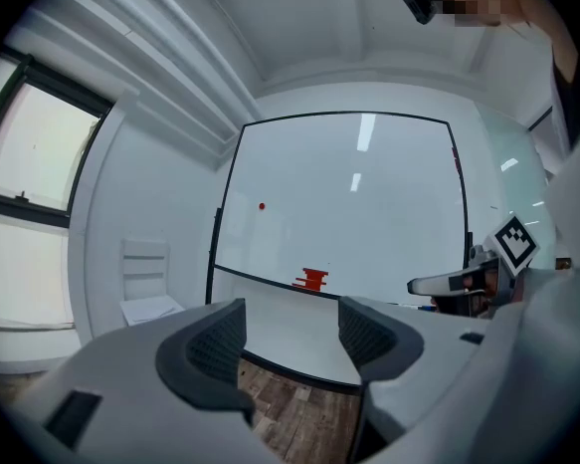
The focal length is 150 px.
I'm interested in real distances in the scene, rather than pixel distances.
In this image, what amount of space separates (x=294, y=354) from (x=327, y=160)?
1212 mm

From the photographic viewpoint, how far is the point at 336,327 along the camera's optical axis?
2.682 ft

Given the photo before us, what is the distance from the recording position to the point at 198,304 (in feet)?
4.033

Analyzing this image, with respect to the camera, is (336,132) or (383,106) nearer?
(336,132)

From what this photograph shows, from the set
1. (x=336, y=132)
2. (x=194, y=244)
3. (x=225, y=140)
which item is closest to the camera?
(x=336, y=132)

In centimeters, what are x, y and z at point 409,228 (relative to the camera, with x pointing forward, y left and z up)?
(50.9, -47.9, 1.1)

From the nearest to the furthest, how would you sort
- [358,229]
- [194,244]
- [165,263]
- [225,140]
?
[358,229] → [165,263] → [194,244] → [225,140]

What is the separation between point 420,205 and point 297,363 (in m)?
1.194

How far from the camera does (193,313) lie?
0.065 metres

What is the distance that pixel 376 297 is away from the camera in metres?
0.519

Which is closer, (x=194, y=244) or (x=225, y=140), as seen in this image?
(x=194, y=244)

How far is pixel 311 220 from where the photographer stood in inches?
25.30

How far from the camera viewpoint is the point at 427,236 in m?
0.481

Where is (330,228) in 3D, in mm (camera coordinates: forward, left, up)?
(612, -169, 14)

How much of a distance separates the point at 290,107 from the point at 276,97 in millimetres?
324

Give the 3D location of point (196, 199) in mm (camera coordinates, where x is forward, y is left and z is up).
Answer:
(1229, 849, 288)

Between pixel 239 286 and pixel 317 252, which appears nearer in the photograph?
pixel 317 252

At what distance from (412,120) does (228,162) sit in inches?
58.71

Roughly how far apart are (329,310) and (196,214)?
4.342 feet

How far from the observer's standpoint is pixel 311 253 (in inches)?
24.63

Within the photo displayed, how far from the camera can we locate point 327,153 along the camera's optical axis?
65.6cm

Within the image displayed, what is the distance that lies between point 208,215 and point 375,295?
1424 mm

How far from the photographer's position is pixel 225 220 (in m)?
0.803
